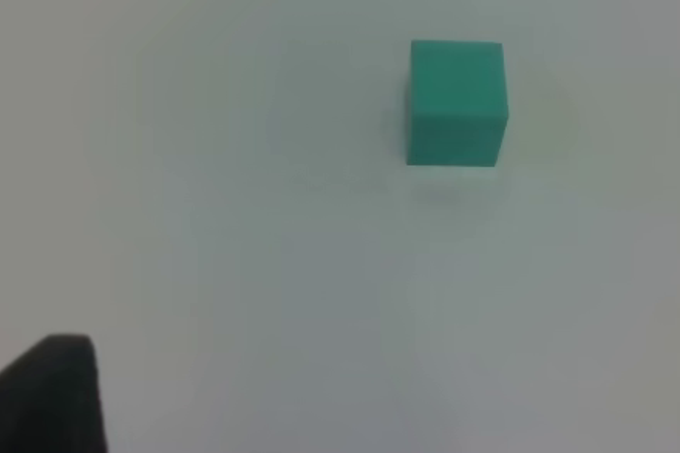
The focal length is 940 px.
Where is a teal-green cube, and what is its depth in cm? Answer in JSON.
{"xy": [458, 102], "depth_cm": 37.5}
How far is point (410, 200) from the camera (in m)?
0.40
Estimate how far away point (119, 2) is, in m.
0.46
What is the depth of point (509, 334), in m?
0.36
